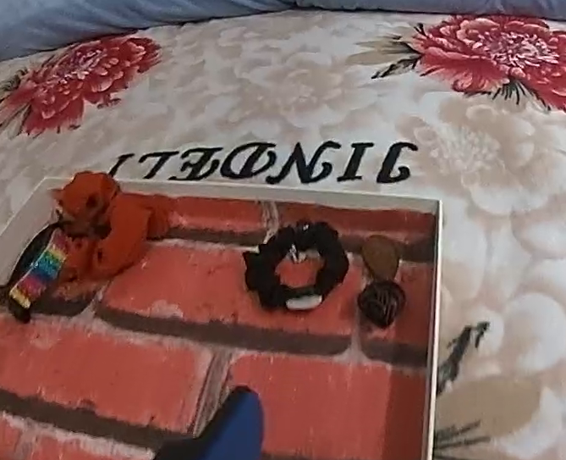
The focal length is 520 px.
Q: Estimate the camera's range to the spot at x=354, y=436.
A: 25.3 centimetres
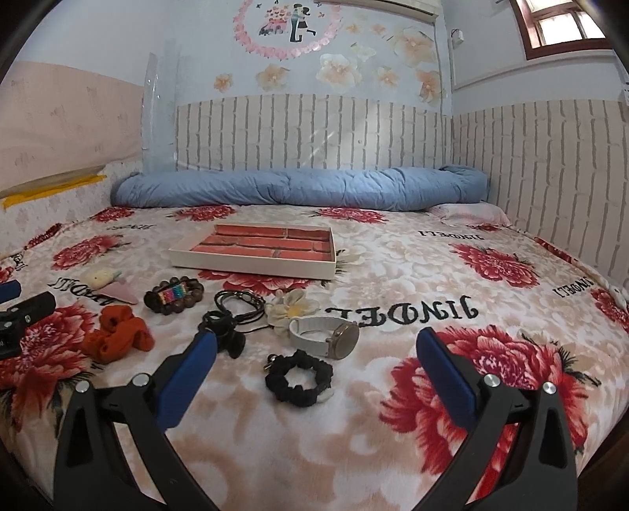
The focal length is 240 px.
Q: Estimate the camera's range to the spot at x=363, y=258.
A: 52.7 centimetres
